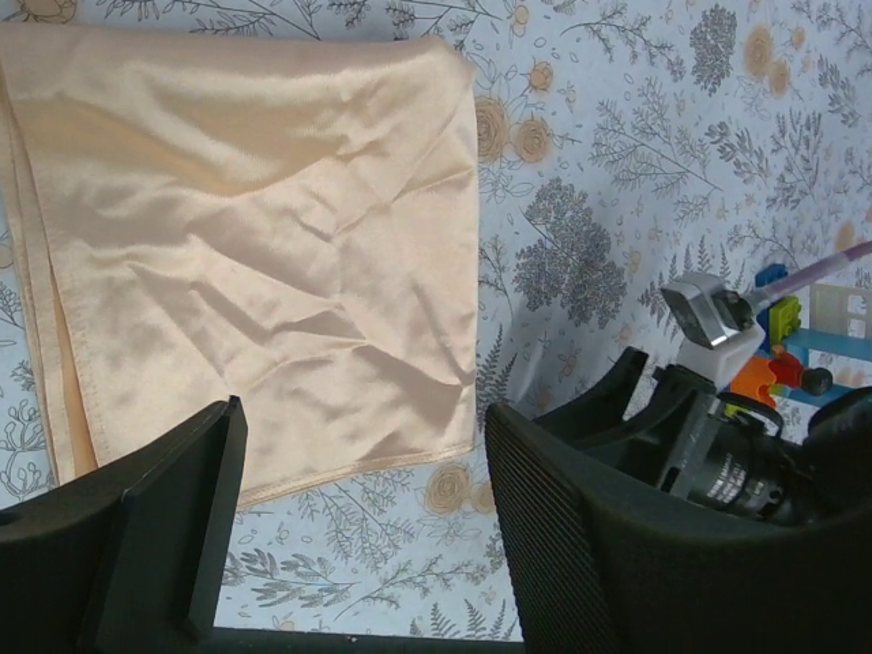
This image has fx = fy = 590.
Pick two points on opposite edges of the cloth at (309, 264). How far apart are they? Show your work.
Actual span ≈ 24.8 cm
Endpoints: (18, 264), (477, 264)
Span in pixels = 477 - 18 = 459 px
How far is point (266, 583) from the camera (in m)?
0.352
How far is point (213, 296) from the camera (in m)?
0.297
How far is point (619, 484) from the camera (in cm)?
9.1
